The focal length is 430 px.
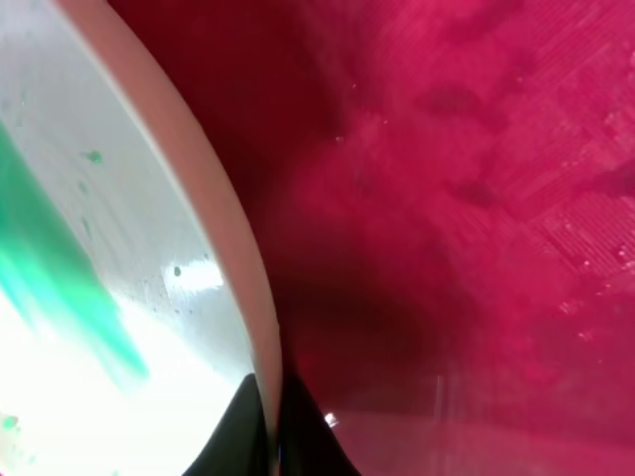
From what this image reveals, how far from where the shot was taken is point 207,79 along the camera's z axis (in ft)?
0.231

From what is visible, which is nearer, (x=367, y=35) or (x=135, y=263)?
(x=367, y=35)

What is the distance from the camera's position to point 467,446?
0.286 ft

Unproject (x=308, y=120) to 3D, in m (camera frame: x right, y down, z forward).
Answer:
(-0.002, -0.018, 0.068)

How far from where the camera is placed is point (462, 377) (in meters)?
0.080

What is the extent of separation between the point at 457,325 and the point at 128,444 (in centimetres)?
10.8

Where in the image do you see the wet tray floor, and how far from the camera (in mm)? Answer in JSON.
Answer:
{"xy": [515, 198], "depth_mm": 62}

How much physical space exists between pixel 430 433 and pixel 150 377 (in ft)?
0.236

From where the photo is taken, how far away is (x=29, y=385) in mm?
135

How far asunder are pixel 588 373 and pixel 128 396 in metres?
0.112

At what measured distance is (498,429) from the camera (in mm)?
82

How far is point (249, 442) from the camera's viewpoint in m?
0.063

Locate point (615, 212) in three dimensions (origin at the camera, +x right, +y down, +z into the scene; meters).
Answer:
(0.038, -0.003, 0.059)

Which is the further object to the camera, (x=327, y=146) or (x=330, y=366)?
(x=330, y=366)

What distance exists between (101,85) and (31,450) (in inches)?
5.55

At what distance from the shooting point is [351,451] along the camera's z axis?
0.331 feet

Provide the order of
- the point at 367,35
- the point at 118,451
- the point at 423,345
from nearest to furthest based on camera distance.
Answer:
the point at 367,35
the point at 423,345
the point at 118,451

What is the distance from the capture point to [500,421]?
81 millimetres
